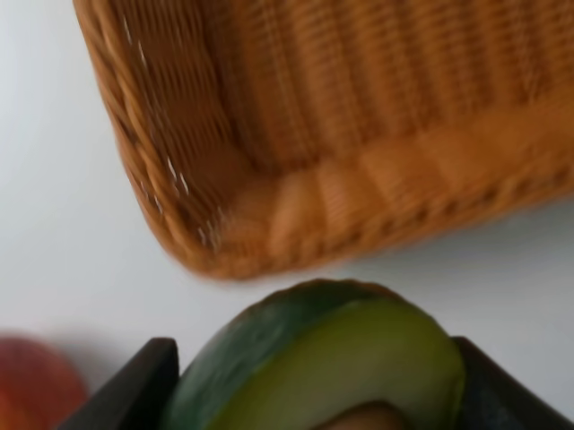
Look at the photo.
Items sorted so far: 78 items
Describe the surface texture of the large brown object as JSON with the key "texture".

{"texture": "woven"}

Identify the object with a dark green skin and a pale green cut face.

a halved avocado

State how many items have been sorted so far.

78 items

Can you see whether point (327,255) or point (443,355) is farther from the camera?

point (327,255)

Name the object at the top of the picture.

It is a brown woven basket.

